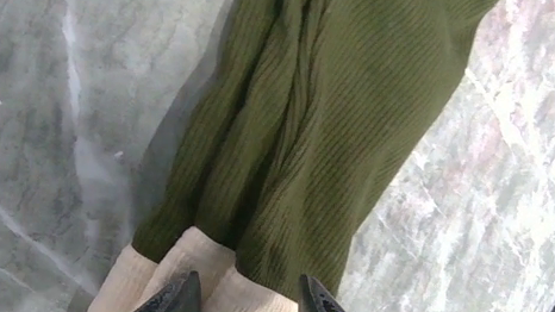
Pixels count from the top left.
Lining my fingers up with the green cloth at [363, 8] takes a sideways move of 0.04 meters to the right.
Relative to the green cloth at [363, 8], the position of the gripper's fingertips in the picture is lower.
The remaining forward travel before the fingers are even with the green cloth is 0.07 meters.
